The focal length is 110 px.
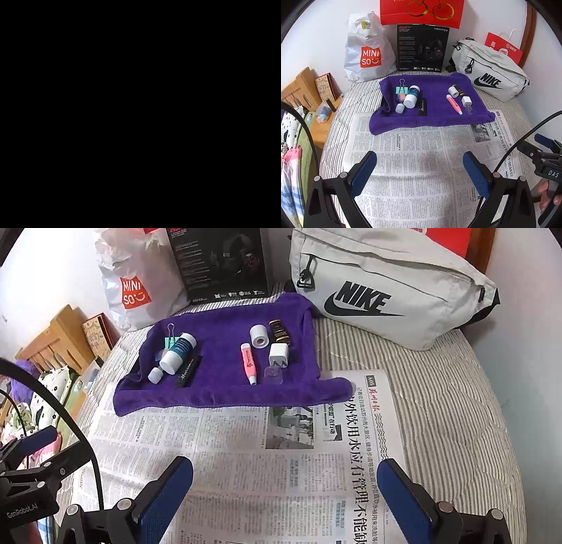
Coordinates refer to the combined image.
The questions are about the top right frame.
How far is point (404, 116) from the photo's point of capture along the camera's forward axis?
31.4 cm

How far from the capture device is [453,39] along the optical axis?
401mm

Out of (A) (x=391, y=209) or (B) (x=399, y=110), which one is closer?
(A) (x=391, y=209)

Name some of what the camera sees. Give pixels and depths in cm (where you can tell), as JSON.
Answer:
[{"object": "wooden bedside table", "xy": [325, 130]}, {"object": "black headset box", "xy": [421, 46], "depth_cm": 37.4}, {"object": "small white cap", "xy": [399, 108], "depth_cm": 30.6}, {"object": "newspaper", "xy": [418, 158], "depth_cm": 24.8}, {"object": "red gift bag", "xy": [421, 12]}, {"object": "white charger", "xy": [466, 101], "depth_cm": 33.3}]

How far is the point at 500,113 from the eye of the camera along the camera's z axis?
0.338 meters

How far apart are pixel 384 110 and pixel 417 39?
1.044ft

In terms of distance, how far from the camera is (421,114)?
1.011ft

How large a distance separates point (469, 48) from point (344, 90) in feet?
2.644

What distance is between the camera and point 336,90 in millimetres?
595

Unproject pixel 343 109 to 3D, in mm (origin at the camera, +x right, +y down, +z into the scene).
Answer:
(-285, -45, 329)

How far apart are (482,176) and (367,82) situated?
1.648 ft

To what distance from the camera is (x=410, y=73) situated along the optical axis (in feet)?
1.526

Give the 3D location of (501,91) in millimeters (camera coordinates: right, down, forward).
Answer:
(364, -135, 368)

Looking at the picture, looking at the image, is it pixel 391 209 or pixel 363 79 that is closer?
pixel 391 209

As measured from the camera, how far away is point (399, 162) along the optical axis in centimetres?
23.8

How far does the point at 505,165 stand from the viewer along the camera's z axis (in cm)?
23.0

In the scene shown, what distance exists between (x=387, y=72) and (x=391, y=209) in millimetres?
498

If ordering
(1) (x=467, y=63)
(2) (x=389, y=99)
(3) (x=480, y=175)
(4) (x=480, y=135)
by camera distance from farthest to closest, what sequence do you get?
(1) (x=467, y=63)
(2) (x=389, y=99)
(4) (x=480, y=135)
(3) (x=480, y=175)
